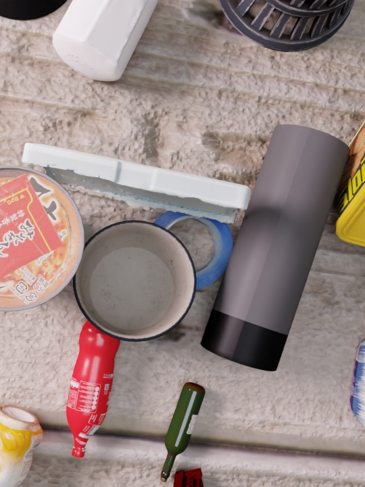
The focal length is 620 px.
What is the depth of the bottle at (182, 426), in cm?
65.3
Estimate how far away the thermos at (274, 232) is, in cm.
64.1
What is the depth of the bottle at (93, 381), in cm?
63.1
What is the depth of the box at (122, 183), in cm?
58.1
